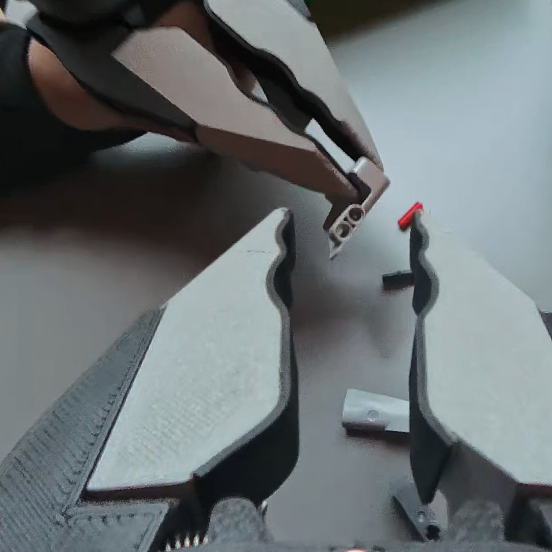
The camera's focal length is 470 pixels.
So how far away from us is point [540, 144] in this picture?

8.4 in

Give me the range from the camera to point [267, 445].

2.8 in

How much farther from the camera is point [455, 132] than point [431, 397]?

6.5 in

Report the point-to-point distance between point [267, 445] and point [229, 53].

7.0 in

